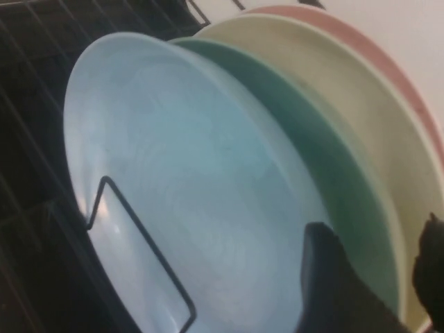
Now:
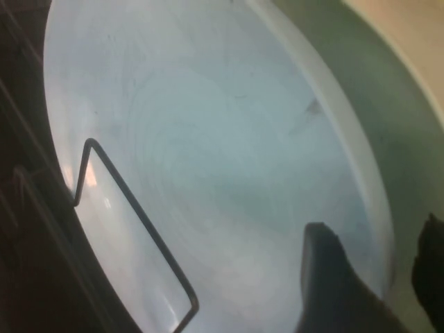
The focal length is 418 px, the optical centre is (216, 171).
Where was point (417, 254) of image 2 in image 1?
on the gripper
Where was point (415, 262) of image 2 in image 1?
on the gripper
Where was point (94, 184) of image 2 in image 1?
[104, 210]
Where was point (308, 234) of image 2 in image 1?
on the gripper
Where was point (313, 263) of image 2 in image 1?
on the gripper
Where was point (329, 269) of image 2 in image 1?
on the gripper
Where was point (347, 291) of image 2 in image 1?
on the gripper
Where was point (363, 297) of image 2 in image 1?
on the gripper
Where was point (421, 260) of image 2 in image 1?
on the gripper
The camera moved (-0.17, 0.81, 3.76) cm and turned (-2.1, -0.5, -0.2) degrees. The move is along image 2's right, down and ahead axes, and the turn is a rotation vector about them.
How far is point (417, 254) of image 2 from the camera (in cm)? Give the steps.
Match in image 1: it moves with the camera, so can't triangulate
Estimated depth ≈ 12.0 cm
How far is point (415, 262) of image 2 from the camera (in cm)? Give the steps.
Match in image 1: it moves with the camera, so can't triangulate
Estimated depth ≈ 12.0 cm
